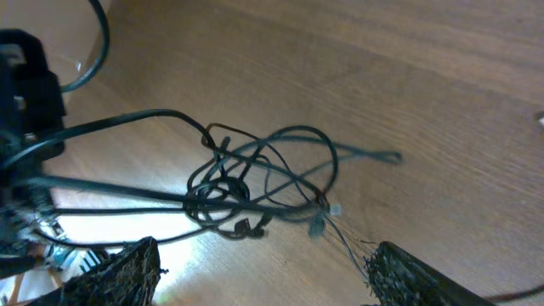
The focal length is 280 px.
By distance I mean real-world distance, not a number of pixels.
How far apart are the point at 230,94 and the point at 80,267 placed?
527mm

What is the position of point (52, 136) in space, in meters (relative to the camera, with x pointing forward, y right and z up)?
(0.161, -0.128, 0.009)

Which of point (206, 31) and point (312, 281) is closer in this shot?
point (312, 281)

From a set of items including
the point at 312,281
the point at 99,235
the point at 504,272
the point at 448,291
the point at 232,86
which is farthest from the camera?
the point at 99,235

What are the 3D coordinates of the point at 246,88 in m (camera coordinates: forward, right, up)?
(0.493, -0.040, 0.113)

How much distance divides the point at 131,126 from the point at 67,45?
31.4cm

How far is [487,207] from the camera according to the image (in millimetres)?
313

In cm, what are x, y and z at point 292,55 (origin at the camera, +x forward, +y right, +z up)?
(45.9, 3.9, 16.1)

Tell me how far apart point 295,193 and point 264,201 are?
55 mm

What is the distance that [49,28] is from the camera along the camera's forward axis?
2.188 ft

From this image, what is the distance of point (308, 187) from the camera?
0.415m

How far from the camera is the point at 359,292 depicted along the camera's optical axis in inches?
14.25

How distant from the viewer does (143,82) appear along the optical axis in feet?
2.072

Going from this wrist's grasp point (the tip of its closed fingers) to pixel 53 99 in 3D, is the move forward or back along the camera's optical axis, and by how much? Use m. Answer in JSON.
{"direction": "forward", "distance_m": 0.070}

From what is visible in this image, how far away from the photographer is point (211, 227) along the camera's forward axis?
48.8 centimetres

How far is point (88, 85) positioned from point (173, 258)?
53.6cm

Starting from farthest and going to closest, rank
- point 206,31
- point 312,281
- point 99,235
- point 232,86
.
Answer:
point 99,235 → point 206,31 → point 232,86 → point 312,281

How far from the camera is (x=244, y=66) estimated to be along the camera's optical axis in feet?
1.650

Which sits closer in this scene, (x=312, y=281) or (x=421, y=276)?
(x=421, y=276)

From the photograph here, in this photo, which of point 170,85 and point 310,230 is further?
point 170,85

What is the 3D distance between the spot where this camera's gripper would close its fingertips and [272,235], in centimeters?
35.0

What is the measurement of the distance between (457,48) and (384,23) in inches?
4.04

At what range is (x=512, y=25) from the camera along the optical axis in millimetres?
326

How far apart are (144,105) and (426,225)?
583 mm

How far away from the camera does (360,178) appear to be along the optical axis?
0.382 metres

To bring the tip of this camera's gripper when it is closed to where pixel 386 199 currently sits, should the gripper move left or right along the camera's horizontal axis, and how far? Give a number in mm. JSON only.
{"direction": "right", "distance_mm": 154}

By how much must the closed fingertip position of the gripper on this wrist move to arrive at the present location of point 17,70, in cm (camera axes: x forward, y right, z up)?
(5.2, -13.5, 7.9)
